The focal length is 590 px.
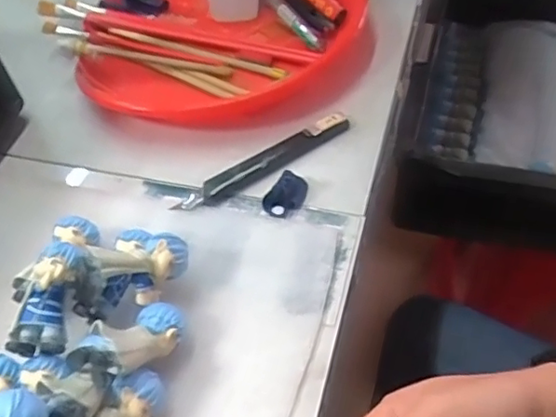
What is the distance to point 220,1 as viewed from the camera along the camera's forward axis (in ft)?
1.65

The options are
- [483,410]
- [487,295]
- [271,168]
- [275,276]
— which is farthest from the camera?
[487,295]

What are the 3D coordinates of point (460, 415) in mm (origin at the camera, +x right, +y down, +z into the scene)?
(79, 89, 260)

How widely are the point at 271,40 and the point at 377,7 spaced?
0.10m

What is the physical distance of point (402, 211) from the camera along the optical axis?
64.7 centimetres

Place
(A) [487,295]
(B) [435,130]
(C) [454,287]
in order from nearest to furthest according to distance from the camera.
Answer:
(B) [435,130]
(A) [487,295]
(C) [454,287]

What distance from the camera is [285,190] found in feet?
1.25

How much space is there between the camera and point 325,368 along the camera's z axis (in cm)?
32.7

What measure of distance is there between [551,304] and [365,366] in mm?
455

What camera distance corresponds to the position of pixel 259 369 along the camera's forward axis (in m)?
0.33

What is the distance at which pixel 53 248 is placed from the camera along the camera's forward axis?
1.084ft

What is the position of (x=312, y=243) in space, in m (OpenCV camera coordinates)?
(0.022, 0.022, 0.373)

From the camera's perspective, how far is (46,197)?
1.361ft

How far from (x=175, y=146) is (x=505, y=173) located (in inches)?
12.57

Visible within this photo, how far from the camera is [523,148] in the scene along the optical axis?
726 mm

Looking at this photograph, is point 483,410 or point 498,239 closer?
point 483,410

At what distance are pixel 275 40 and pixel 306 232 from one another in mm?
196

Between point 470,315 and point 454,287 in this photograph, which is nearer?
point 470,315

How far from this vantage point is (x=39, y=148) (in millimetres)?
458

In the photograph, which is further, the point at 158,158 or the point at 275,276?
the point at 158,158

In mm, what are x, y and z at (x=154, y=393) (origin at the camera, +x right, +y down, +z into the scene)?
(-62, 93, 304)

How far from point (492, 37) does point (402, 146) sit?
0.34m

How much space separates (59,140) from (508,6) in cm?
63.7
